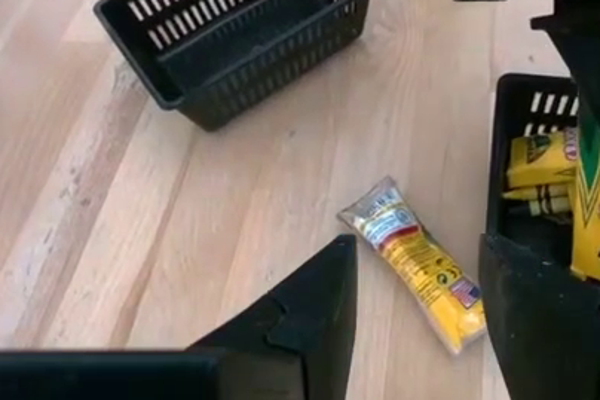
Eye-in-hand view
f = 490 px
(1) Distance of the yellow tube near (412, 265) from the gripper fingertips?
(1) 190 millimetres
(2) 132 millimetres
Solution: 2
